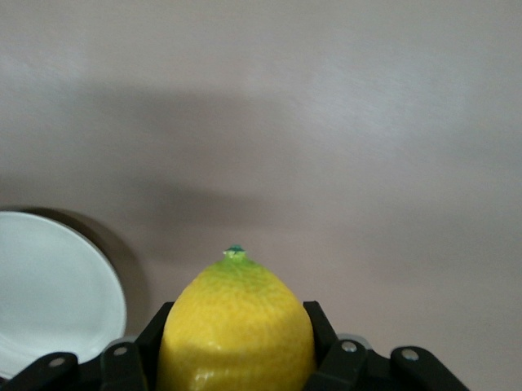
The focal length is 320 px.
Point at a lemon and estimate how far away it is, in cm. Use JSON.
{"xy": [238, 333], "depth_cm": 9.8}
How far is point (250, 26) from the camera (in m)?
0.27
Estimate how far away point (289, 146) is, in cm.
29.2
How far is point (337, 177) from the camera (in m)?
0.30
